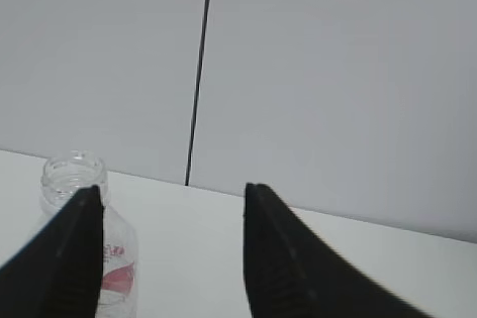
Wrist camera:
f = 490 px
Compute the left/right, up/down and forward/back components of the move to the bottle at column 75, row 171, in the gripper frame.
Go 4.2 centimeters left, 4.3 centimeters down and 9.5 centimeters forward.
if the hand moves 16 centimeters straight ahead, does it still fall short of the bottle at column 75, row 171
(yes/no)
no
